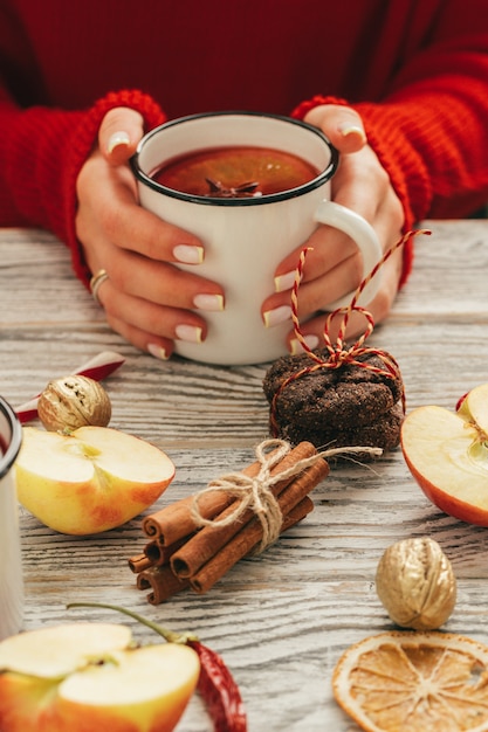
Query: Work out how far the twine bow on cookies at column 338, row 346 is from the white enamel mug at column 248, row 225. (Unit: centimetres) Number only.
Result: 6.4
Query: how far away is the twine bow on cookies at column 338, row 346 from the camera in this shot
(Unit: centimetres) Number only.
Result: 62.7
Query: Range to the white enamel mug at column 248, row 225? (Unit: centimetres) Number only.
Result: 63.3
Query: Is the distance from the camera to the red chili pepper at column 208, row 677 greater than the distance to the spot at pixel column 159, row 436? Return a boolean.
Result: False
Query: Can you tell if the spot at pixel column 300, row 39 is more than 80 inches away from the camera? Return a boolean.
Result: False
